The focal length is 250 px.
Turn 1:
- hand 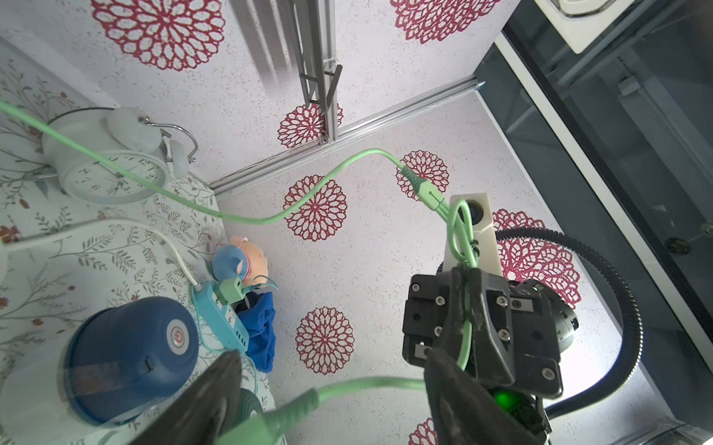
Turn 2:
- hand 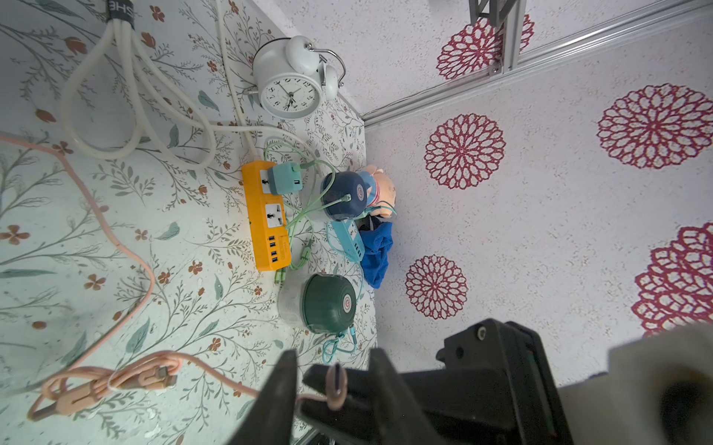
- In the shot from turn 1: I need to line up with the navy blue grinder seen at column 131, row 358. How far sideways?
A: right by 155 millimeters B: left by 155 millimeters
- B
